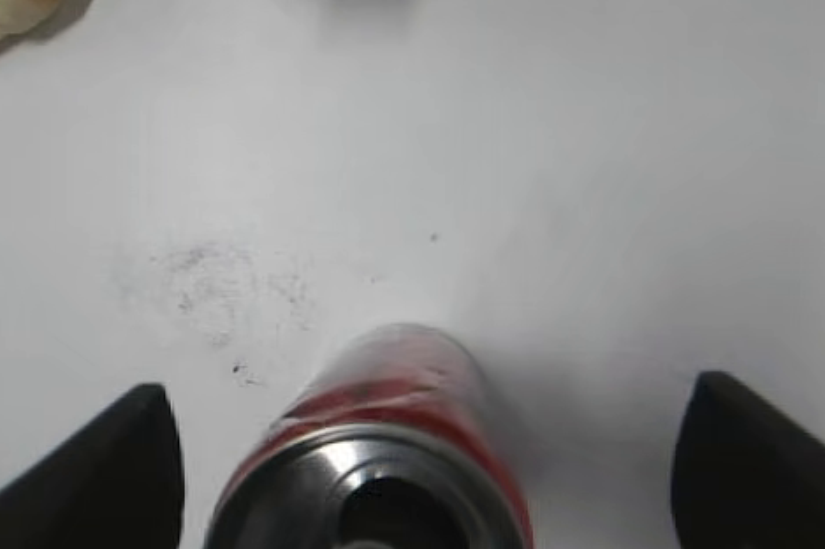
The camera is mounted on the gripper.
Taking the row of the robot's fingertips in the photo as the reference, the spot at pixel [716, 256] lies above it.
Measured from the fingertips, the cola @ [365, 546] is 0.9 inches away.
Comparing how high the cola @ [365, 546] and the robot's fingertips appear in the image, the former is lower.
